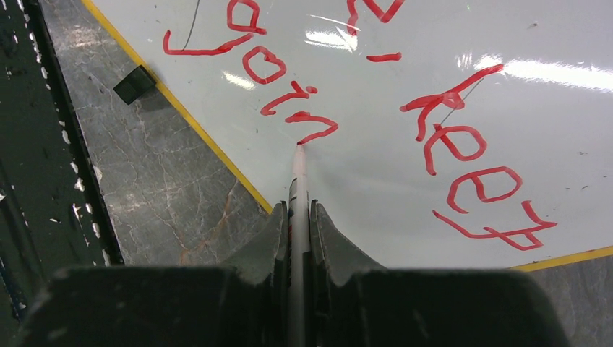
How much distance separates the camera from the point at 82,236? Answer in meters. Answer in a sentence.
In camera coordinates, the point at 82,236 has a depth of 0.218 m.
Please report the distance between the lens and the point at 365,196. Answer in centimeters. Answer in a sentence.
The estimated depth of the point at 365,196 from the camera is 19.7 cm.
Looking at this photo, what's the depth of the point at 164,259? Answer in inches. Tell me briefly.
The point at 164,259 sits 9.3 in from the camera.
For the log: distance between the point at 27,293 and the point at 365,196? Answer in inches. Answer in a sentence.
The vector from the point at 27,293 to the point at 365,196 has a length of 9.4 in.
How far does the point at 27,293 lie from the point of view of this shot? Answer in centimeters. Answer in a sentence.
From where the picture was taken, the point at 27,293 is about 21.4 cm away.
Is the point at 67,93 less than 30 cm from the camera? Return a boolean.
True
